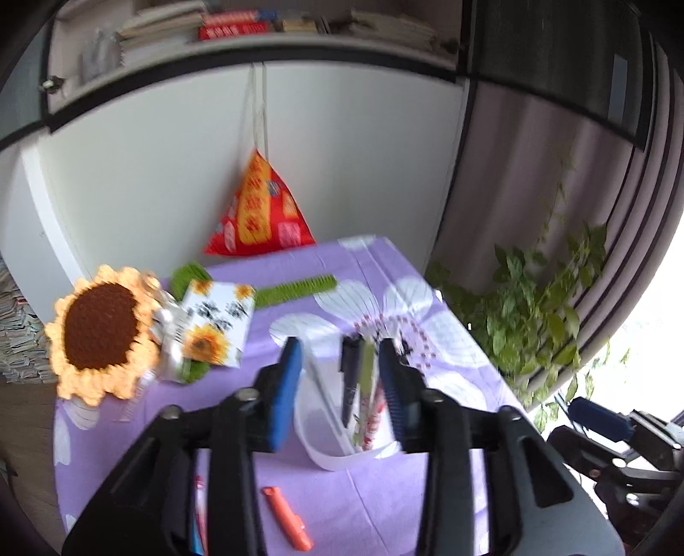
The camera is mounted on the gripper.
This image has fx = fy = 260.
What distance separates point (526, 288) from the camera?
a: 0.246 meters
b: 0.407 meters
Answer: b
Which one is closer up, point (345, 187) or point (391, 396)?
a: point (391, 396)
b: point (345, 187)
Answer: a
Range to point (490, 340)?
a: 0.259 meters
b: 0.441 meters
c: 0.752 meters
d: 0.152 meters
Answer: b
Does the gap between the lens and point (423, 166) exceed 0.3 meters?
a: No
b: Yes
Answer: b
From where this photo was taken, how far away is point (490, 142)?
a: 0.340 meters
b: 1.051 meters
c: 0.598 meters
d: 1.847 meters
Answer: c
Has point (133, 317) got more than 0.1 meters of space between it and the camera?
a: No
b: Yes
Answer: b
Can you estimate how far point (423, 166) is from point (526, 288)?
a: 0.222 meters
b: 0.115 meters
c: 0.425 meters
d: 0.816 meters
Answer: c
